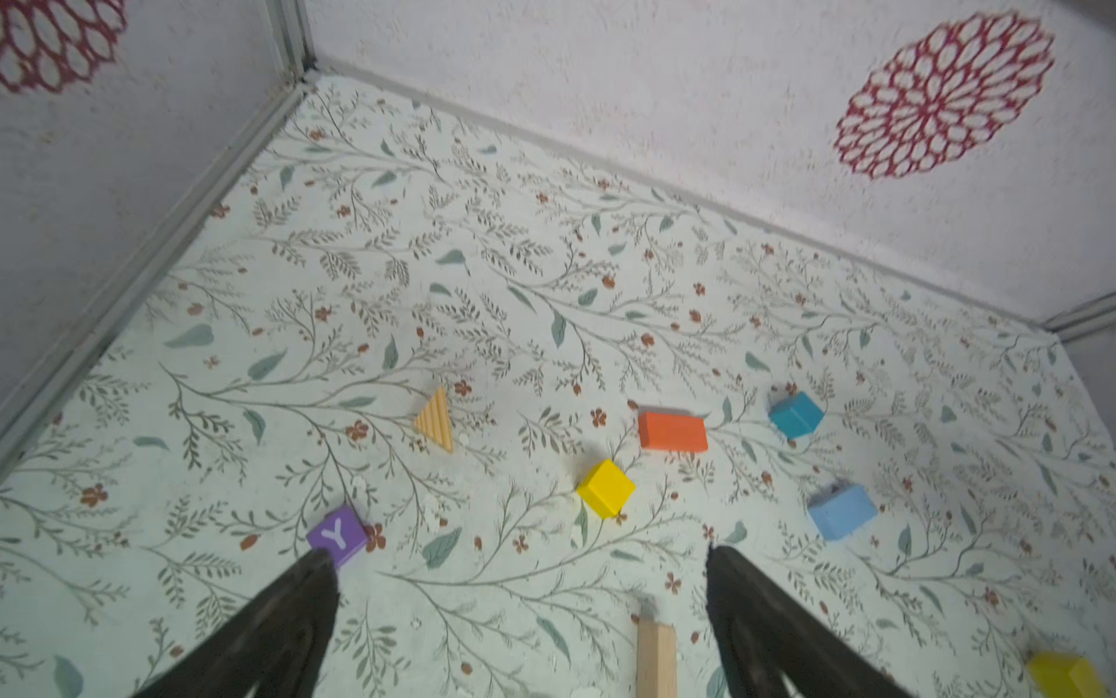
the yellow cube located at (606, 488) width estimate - 3.8 centimeters
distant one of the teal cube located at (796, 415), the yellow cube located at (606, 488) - the teal cube
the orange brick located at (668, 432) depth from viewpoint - 35.9 centimeters
